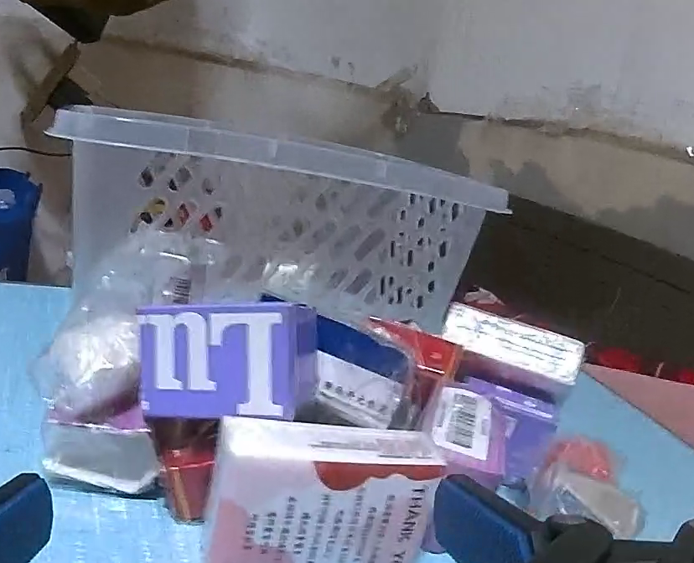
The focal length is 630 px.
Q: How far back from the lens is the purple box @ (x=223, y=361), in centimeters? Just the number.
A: 20.0
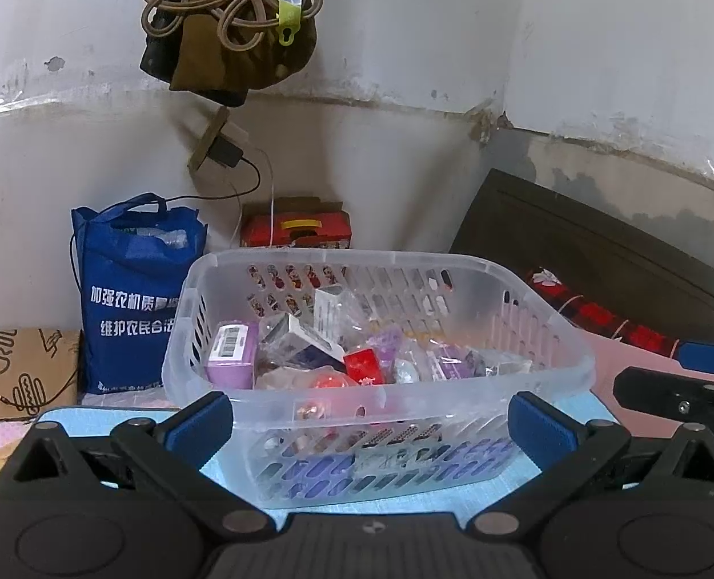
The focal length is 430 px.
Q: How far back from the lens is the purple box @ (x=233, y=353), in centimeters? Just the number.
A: 27.5
